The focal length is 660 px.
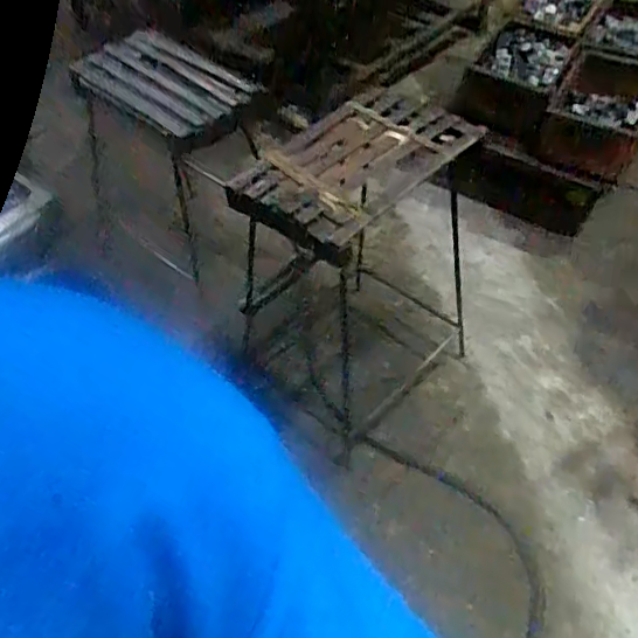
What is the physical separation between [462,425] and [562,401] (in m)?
0.285

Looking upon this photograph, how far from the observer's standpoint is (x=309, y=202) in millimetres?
1079

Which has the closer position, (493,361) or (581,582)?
(581,582)

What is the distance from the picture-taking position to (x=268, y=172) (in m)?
1.162

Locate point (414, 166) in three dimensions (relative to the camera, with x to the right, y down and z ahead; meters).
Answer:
(0.177, -0.284, 1.233)

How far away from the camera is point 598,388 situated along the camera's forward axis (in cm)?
174.7

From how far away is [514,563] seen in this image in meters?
1.391

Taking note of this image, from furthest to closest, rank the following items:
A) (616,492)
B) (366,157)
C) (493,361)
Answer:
1. (493,361)
2. (616,492)
3. (366,157)

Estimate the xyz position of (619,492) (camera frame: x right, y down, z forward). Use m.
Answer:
(0.707, 0.408, 1.554)

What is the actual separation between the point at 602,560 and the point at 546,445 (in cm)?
30.0

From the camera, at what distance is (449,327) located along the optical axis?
68.35 inches

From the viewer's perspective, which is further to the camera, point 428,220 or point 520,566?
point 428,220

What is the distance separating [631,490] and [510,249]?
2.418 feet

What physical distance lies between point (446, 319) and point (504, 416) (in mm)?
287

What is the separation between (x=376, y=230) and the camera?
78.24 inches

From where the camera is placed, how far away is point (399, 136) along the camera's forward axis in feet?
3.924

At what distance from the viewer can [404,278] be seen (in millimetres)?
2010

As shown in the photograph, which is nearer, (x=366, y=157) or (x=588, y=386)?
(x=366, y=157)

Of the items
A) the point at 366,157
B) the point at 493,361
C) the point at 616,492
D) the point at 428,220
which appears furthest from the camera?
the point at 428,220

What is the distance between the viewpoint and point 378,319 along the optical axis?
1.860m

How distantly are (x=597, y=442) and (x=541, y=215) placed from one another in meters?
0.605

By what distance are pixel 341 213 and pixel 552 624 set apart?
0.847 meters

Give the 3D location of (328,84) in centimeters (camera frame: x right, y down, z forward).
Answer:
(2.1, -49.3, 139.2)
